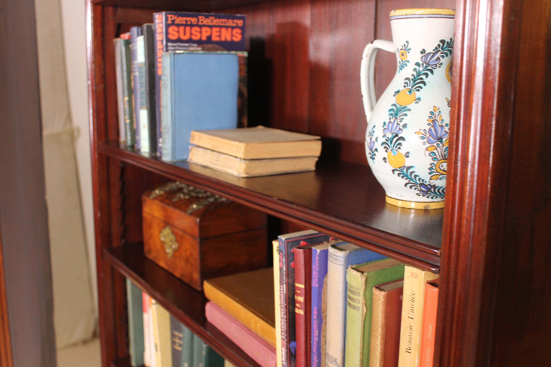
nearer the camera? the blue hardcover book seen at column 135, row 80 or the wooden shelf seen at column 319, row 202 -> the wooden shelf
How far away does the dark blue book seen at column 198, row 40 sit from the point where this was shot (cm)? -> approximately 122.4 centimetres
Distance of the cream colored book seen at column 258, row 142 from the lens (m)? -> approximately 1.084 metres
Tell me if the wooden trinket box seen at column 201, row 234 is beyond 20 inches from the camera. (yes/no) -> yes
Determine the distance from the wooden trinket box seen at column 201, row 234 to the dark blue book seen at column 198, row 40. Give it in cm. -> approximately 31.3 centimetres
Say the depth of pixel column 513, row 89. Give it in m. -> approximately 0.749 metres
